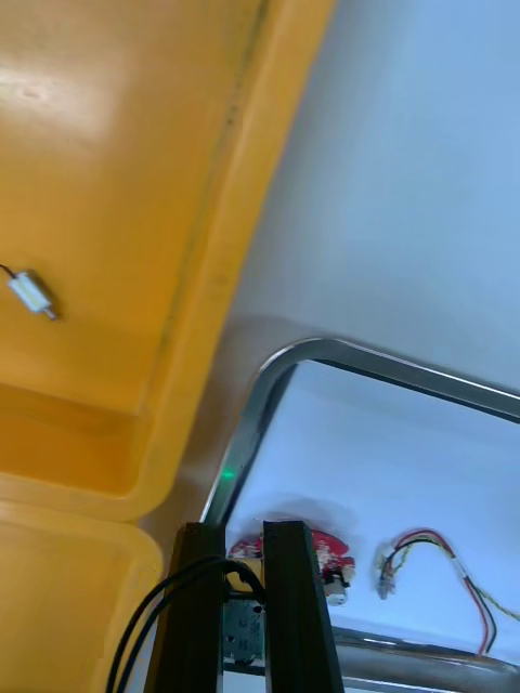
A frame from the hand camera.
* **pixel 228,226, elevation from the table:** 6.8cm.
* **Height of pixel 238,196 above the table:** 6.8cm.
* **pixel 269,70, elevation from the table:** 6.8cm.
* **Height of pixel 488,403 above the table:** 2.8cm.
